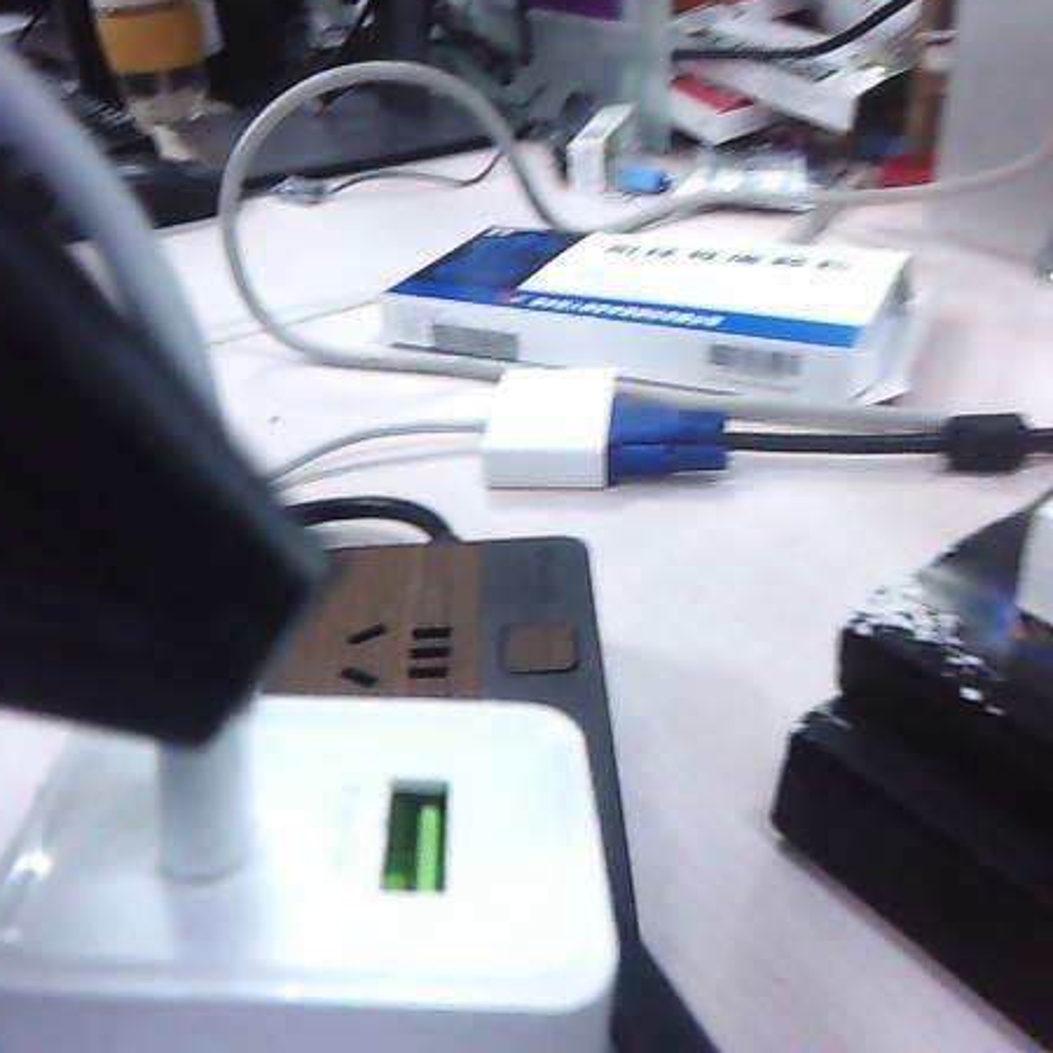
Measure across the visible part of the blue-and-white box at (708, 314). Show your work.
Actual size ~ 20.3 cm
Edge pixels: (385, 294), (910, 328)
Size in pixels = sqrt((910 - 385)**2 + (328 - 294)**2) = 526 px
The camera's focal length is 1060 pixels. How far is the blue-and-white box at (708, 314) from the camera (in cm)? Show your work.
Distance = focal length * actual size / size in pixels = 1060 * 20.3 / 526 = 40.9 cm
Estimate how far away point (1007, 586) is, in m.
0.20
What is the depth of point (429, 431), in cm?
38.0
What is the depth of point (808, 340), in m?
0.36
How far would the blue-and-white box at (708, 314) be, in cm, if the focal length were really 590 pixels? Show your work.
Distance = focal length * actual size / size in pixels = 590 * 20.3 / 526 = 22.8 cm
